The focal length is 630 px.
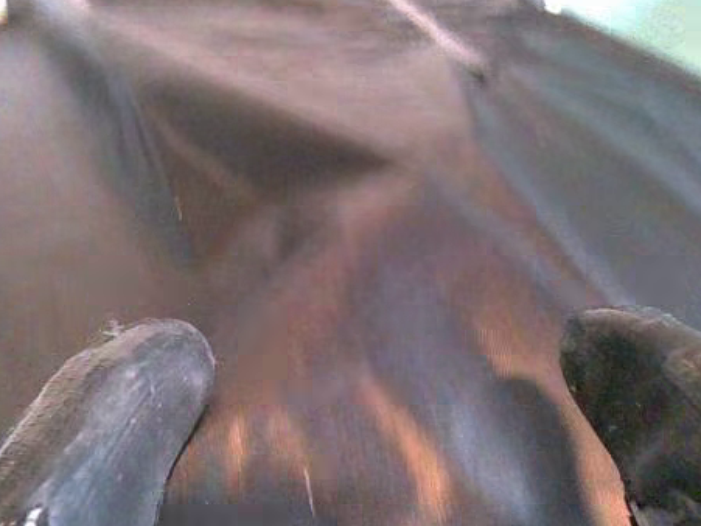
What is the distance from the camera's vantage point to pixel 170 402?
0.084 m

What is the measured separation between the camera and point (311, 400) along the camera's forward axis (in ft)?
0.365

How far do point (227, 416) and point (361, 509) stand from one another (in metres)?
0.027

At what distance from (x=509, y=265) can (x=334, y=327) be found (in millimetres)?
46

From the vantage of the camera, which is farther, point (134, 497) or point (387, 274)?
point (387, 274)

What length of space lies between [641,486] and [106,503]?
6.5 cm

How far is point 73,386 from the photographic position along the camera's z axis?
7.1 cm

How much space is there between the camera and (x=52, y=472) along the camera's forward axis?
0.061 m

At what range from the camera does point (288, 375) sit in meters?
0.115

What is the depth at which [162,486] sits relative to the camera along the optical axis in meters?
0.084

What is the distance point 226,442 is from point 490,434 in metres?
0.046

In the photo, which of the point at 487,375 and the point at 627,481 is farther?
the point at 487,375

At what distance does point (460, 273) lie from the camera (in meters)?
0.143

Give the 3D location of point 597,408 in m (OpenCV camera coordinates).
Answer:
(0.036, 0.021, 0.093)

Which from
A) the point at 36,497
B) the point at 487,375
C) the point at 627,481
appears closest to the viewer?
the point at 36,497

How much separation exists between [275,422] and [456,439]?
0.103ft

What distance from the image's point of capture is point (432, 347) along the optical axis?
0.125m

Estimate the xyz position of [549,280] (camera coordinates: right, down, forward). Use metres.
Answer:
(0.045, 0.004, 0.143)

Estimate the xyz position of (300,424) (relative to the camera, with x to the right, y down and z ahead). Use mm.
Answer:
(-9, 27, 107)

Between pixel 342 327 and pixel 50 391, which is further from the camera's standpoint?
pixel 342 327

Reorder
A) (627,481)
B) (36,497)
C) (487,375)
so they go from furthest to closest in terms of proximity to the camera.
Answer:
(487,375) → (627,481) → (36,497)

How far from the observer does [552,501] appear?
103 mm
